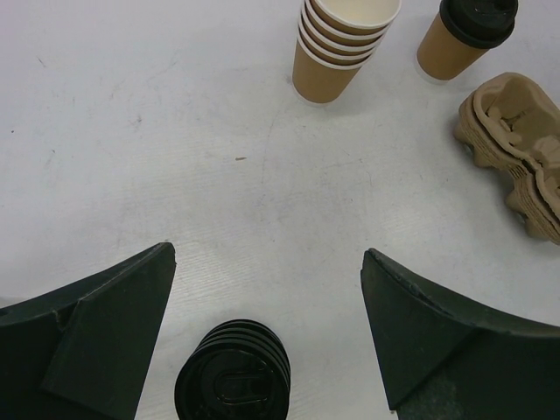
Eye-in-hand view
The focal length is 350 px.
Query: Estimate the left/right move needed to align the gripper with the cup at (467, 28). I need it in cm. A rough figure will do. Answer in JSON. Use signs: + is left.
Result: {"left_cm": -21}
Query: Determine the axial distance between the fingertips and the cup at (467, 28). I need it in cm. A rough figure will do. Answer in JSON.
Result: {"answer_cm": 32}
